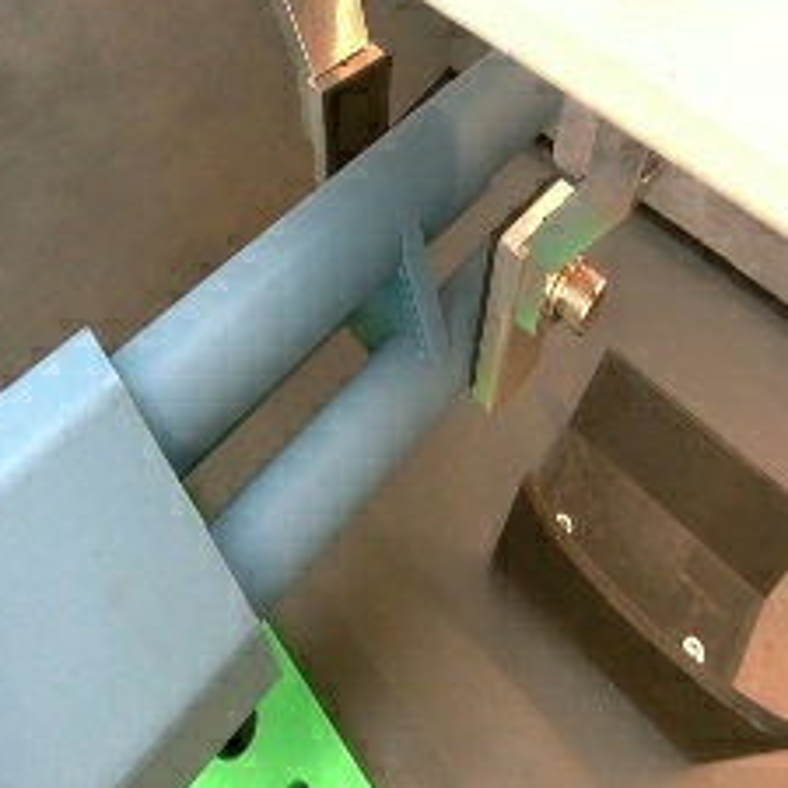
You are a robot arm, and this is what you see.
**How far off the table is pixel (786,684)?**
0.0 cm

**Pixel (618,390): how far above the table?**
2.9 cm

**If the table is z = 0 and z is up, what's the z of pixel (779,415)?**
0.0 cm

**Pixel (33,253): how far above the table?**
6.5 cm

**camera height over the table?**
29.0 cm

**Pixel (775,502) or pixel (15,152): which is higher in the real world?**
pixel (15,152)

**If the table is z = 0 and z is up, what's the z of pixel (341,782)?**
5.0 cm

